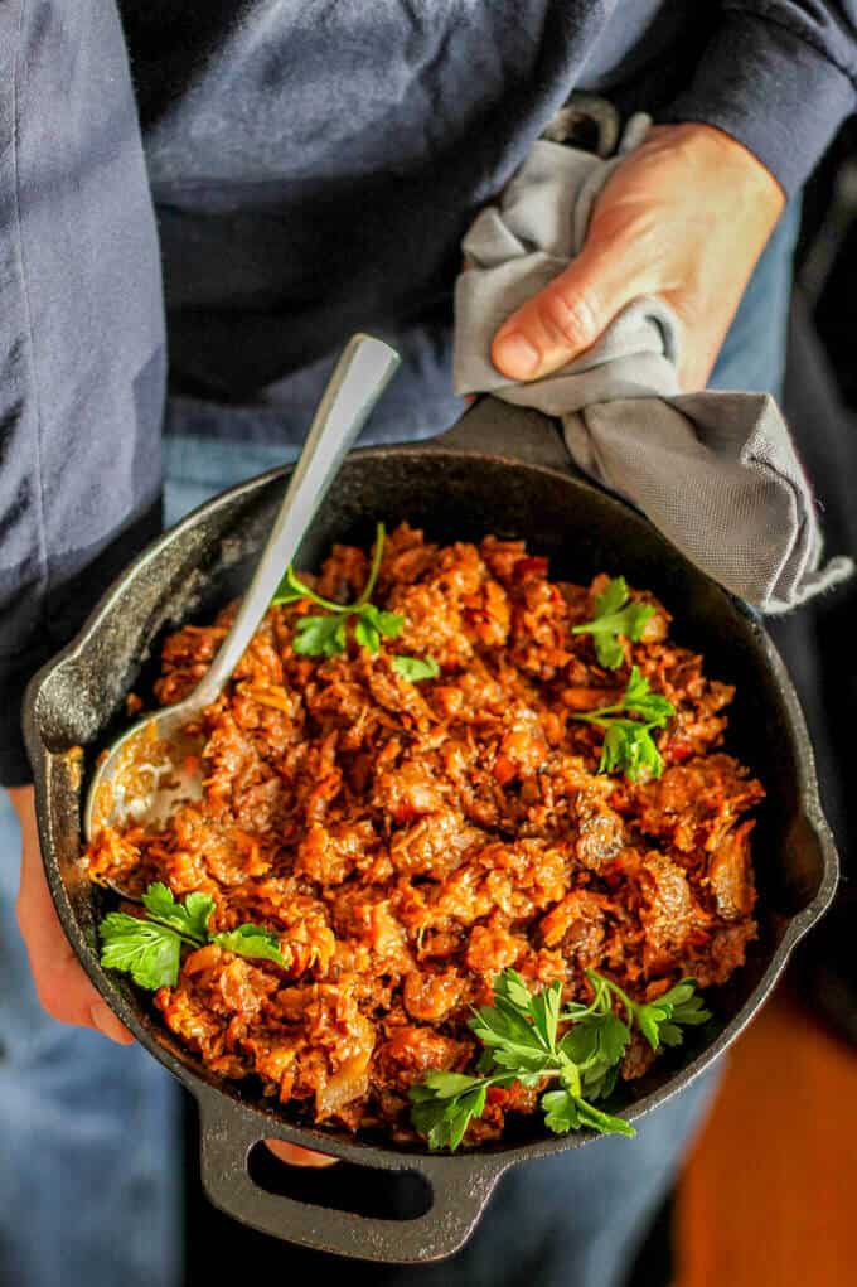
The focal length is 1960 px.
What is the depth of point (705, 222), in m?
0.745
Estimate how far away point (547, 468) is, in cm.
71.8
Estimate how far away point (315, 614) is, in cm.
72.0
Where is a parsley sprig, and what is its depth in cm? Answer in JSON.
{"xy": [550, 1054], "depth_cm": 61.8}
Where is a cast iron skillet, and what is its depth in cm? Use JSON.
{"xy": [442, 502], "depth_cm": 73.6}
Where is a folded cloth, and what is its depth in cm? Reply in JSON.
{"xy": [639, 395], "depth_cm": 70.8}
